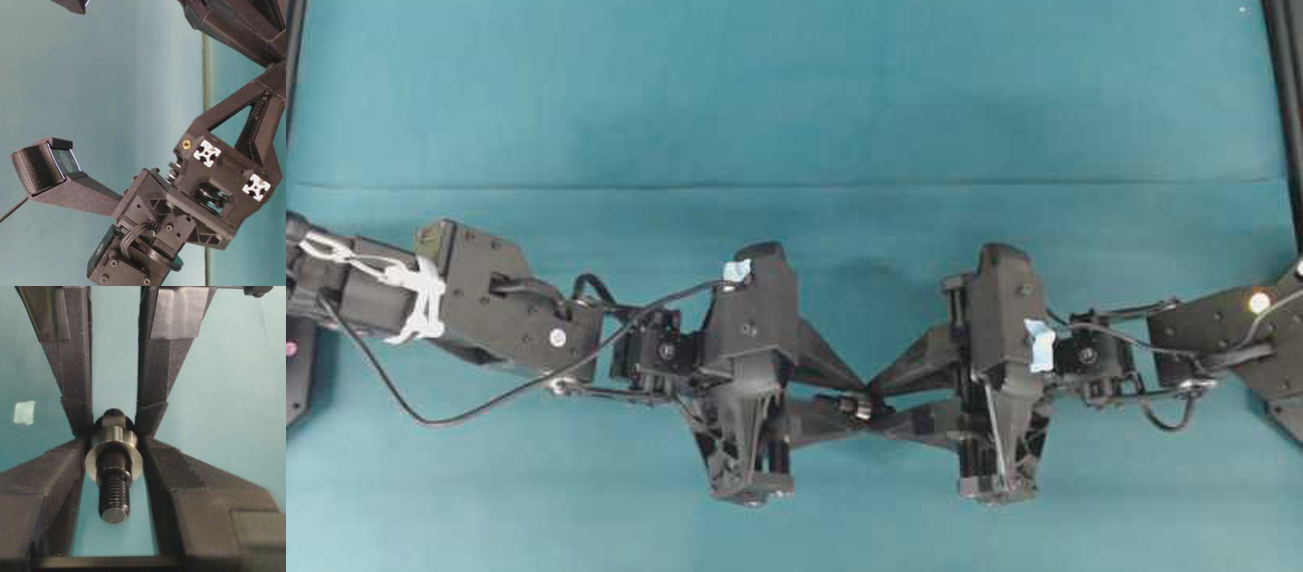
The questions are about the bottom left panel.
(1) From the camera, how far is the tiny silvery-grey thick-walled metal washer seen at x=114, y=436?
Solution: 15.7cm
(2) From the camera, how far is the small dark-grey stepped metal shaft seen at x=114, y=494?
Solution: 13.7cm
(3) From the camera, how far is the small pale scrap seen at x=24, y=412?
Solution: 24.4cm
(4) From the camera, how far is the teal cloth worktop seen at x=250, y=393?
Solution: 28.3cm
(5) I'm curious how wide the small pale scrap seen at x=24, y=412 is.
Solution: 1.3cm
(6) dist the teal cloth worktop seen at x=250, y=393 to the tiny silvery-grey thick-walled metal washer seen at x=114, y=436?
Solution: 16.2cm
